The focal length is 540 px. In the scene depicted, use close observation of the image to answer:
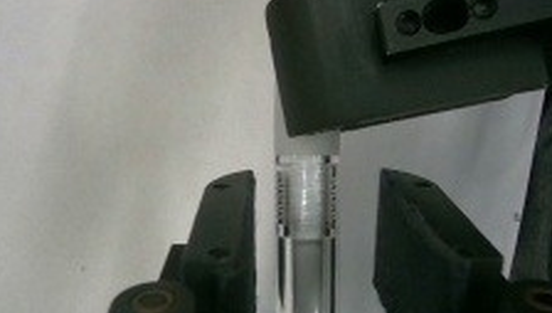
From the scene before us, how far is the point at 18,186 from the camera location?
0.17m

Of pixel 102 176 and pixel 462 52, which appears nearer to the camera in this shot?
pixel 462 52

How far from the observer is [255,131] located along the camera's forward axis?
18.0cm

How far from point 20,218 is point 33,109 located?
0.112ft

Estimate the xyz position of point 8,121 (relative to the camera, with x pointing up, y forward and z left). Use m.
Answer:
(0.011, 0.167, 0.084)

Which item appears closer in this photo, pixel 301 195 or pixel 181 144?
pixel 301 195

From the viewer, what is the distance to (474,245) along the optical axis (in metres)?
0.08

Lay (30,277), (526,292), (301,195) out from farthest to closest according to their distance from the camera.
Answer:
(30,277), (301,195), (526,292)

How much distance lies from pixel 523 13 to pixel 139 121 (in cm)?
12.7

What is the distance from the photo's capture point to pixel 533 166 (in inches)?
10.63

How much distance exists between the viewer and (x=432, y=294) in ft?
0.26

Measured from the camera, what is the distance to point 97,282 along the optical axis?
0.547 feet

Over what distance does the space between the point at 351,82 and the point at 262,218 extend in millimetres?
103

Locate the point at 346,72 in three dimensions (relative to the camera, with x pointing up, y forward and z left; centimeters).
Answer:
(1.3, 8.2, -1.1)

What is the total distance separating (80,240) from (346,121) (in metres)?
0.12

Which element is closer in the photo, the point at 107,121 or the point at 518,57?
the point at 518,57

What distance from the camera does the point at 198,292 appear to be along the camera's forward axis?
0.245 feet

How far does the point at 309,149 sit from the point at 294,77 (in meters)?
0.01

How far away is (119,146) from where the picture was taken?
172mm

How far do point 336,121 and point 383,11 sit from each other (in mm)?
17

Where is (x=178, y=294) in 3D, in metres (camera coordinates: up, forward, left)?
(-0.019, 0.072, 0.013)

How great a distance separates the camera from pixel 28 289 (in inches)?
6.43

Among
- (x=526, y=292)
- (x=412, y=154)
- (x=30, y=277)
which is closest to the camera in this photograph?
(x=526, y=292)
